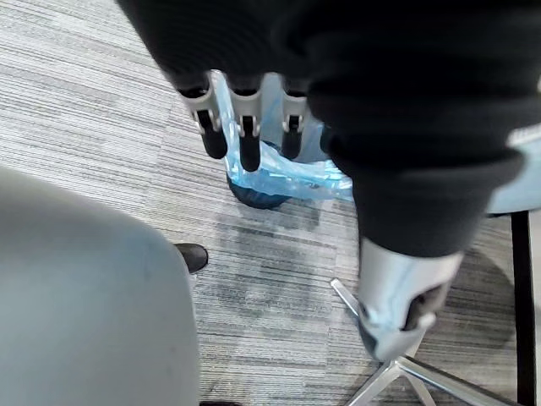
Is the camera closer to the point at (x=273, y=388) than to the point at (x=329, y=282)?
Yep
How far from the point at (x=273, y=388) is the point at (x=145, y=156)? No need to be exact. Don't use digits.
Fifty-six centimetres
Which has the lower depth value, the point at (x=508, y=305) or the point at (x=147, y=235)?
The point at (x=147, y=235)
